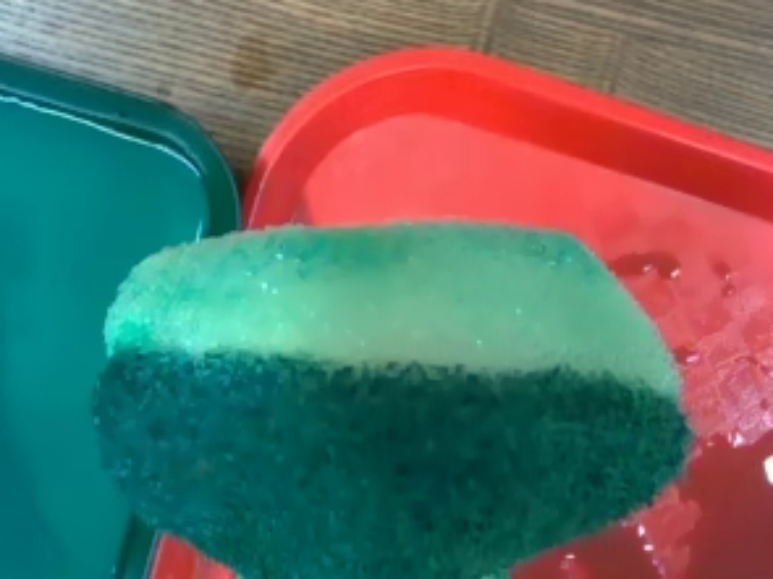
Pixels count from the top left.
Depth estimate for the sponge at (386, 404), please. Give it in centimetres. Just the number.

6.7

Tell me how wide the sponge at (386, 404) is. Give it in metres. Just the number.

0.044

